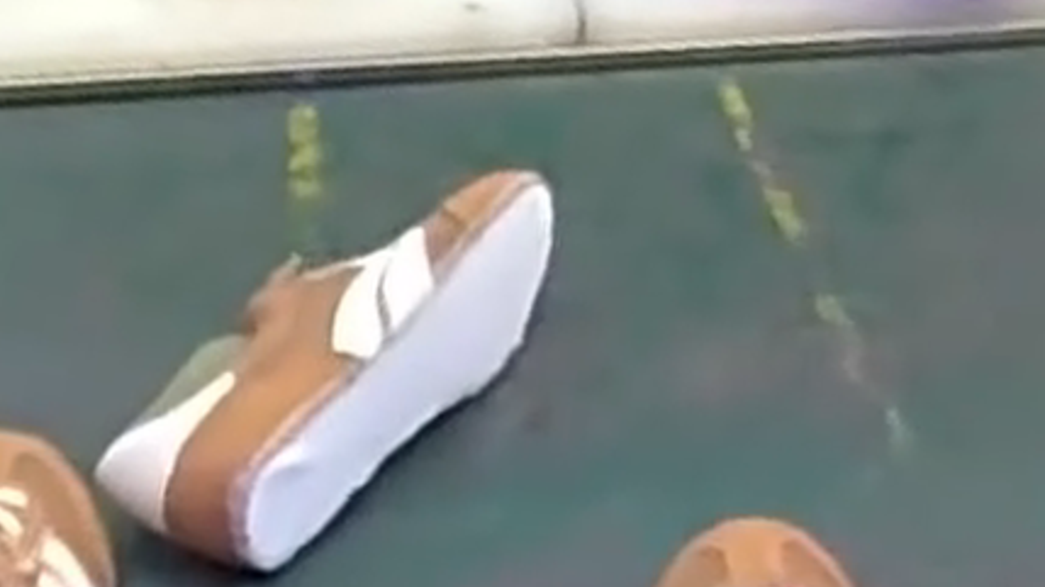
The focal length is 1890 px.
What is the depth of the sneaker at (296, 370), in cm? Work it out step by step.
Edges: (149, 529), (543, 176)
Actual size parallel to the image plane ≈ 23.7 cm
Size in pixels = √((543 - 149)² + (529 - 176)²) = 529 px
Depth = focal length × actual size / size in pixels = 1890 × 23.7 / 529 = 84.7 cm
